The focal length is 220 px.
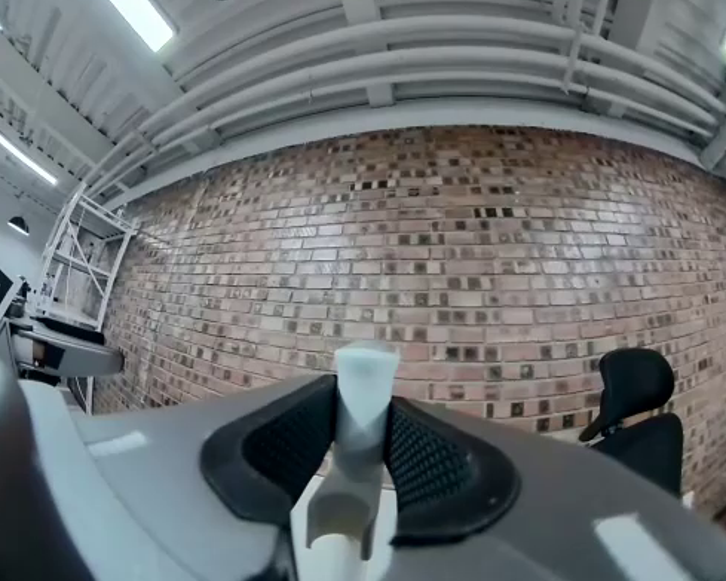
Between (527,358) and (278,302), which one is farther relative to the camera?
(278,302)

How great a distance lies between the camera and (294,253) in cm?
92.8

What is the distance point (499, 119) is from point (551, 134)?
30.2 cm

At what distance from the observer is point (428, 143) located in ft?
3.115

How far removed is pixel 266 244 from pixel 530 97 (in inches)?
75.05

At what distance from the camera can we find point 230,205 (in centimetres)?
112.9

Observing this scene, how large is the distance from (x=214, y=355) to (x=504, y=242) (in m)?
1.274

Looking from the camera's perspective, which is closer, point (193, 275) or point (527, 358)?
point (527, 358)

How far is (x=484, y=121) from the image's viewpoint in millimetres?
916

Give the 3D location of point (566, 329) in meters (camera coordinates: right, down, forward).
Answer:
(0.691, 0.147, 0.607)

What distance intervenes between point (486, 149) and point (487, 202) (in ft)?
1.113

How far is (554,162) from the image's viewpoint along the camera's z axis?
0.770 metres

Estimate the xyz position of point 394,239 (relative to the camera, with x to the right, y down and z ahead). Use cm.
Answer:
(12.1, -19.5, 84.3)

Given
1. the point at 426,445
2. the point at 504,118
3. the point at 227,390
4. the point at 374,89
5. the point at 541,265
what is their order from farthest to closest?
1. the point at 374,89
2. the point at 504,118
3. the point at 227,390
4. the point at 541,265
5. the point at 426,445

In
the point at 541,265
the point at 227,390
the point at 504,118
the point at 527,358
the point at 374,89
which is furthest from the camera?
the point at 374,89

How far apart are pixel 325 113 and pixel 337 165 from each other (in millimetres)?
565

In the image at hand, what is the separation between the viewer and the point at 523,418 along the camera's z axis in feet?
1.882

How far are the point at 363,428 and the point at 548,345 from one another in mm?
806

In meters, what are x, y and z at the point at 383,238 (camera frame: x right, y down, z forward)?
(0.082, -0.204, 0.856)

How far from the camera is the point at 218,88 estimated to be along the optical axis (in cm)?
112.0

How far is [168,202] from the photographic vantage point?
136.1 cm

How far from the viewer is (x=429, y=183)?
88.0 centimetres

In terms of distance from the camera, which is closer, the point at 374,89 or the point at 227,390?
the point at 227,390
